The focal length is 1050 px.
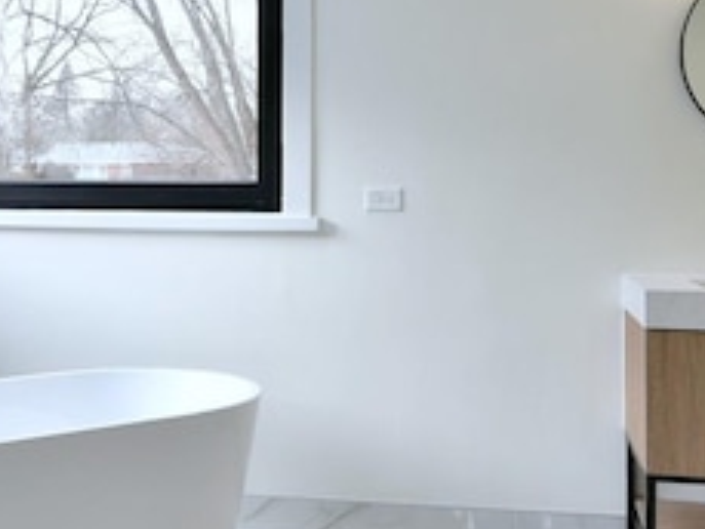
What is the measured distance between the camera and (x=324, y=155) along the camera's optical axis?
3.37 m

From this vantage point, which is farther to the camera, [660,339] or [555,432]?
[555,432]

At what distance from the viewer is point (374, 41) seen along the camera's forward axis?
3306mm

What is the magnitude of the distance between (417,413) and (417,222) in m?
0.61

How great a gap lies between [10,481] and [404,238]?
153 cm

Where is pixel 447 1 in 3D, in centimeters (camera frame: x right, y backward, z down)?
(30, -325, -83)

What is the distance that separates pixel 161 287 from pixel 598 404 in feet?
4.74

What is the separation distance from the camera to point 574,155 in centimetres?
323

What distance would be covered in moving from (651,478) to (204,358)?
147cm

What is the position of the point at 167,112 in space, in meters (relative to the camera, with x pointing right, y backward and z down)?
(-0.63, -3.52, -0.52)

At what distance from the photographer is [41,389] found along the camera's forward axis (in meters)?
3.01

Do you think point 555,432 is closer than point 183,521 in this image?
No

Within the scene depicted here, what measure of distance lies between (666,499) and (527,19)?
1.50 meters

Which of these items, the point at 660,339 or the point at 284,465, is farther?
the point at 284,465

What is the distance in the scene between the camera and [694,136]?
10.4ft

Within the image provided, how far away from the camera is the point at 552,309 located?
129 inches

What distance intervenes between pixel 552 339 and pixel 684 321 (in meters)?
0.66

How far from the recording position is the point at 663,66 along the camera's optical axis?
317 cm

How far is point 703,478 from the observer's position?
8.84 ft

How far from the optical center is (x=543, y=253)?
3272 millimetres

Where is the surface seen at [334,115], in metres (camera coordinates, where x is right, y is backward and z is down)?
(-0.06, -3.35, -0.49)
